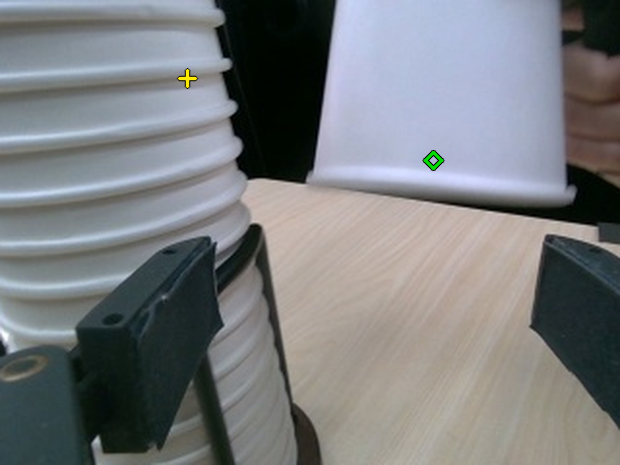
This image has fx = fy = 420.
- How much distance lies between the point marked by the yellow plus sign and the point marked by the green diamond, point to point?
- Roughly 7.3 centimetres
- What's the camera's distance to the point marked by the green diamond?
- Roughly 11.2 centimetres
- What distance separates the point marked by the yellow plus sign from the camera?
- Roughly 12.1 centimetres
